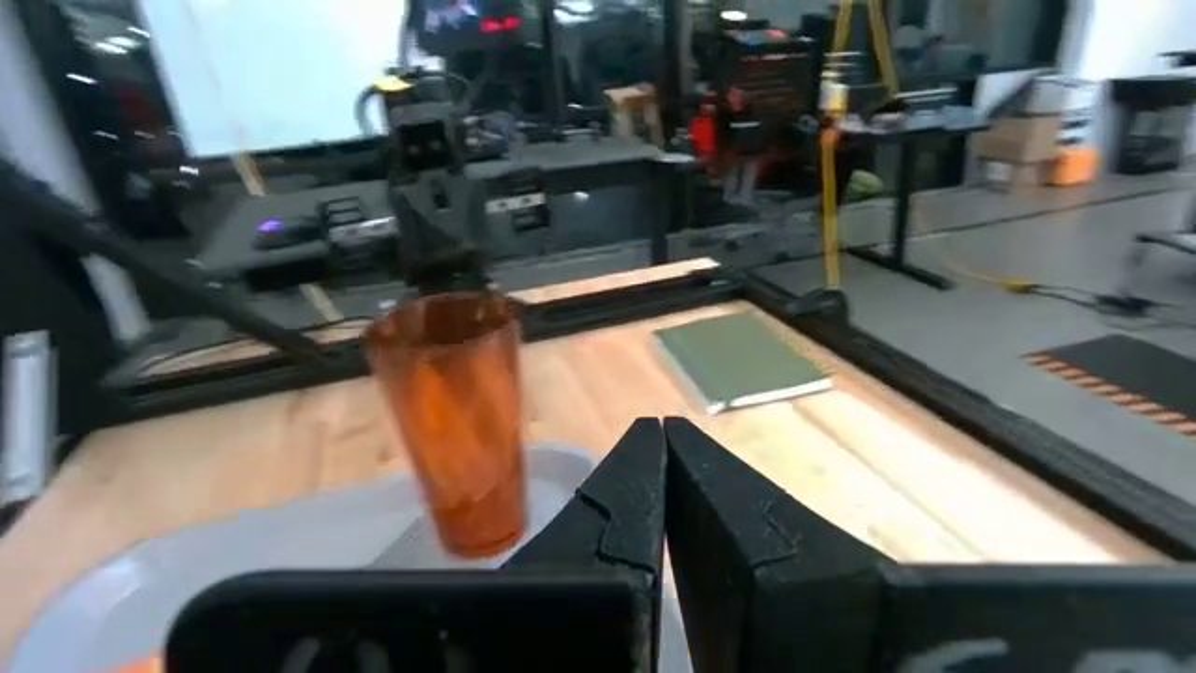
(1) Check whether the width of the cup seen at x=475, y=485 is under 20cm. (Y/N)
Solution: Y
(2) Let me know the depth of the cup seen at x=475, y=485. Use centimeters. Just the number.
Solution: 36.8
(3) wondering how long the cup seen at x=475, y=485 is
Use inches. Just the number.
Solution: 6.5
